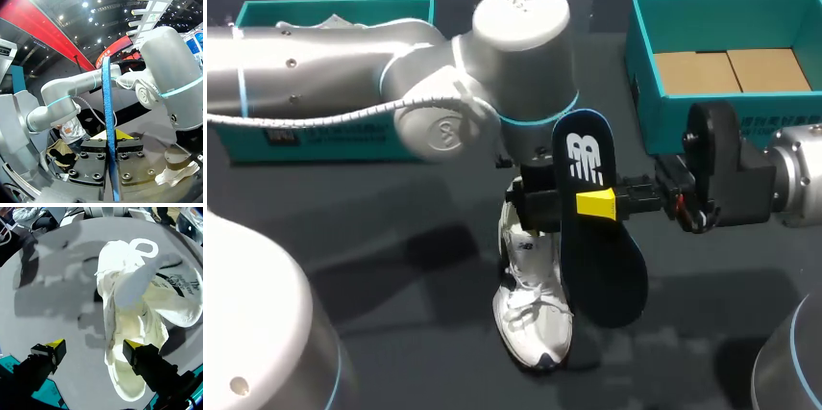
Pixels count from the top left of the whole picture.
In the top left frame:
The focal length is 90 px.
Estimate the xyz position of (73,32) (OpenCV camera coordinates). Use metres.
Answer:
(-1.916, -4.251, 4.220)

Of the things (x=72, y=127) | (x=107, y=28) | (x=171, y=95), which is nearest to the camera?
(x=171, y=95)

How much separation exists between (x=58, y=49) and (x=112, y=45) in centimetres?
408.6

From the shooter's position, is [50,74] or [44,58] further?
[50,74]

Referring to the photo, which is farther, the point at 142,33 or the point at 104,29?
the point at 142,33

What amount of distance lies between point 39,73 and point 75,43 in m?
3.588

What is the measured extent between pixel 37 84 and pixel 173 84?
746.0 cm

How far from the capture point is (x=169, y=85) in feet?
0.350

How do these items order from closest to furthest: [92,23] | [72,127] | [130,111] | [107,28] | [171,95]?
[171,95] < [72,127] < [130,111] < [92,23] < [107,28]

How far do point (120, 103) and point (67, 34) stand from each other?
17.436ft

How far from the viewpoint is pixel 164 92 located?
124 mm

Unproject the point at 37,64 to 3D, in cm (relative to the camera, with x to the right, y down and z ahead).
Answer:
(-470.9, -252.3, 478.2)

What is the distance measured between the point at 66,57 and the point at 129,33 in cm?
525.1

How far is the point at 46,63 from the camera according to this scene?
5235 mm

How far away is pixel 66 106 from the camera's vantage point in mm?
349

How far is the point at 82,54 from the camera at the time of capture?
6404 mm

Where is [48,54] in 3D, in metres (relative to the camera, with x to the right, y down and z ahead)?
(-3.738, -3.067, 4.691)

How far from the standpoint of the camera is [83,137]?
1276 millimetres

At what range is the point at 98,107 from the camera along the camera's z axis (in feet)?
8.786

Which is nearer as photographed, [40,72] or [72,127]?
[72,127]

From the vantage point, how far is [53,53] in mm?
4942

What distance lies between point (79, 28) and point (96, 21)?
1.138 metres

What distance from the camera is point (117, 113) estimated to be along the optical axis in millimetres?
2613
